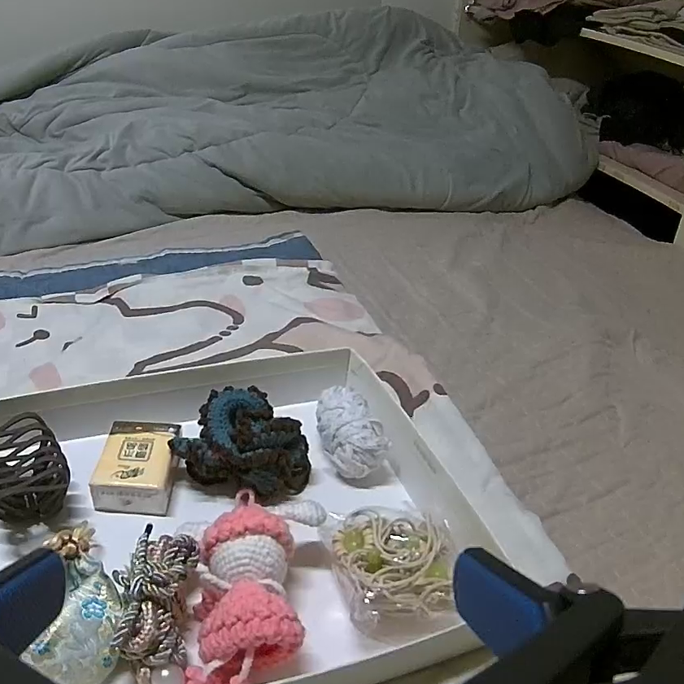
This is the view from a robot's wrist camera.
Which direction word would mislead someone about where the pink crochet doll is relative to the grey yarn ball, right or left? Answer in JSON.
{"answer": "right"}
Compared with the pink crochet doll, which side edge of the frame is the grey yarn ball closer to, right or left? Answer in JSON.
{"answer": "right"}
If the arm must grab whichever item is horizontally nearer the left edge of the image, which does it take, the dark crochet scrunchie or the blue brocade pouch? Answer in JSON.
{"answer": "the blue brocade pouch"}
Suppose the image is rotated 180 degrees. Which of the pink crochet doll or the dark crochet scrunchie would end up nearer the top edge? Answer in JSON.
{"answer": "the pink crochet doll"}
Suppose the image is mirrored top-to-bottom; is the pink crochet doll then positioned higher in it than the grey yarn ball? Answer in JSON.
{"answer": "yes"}
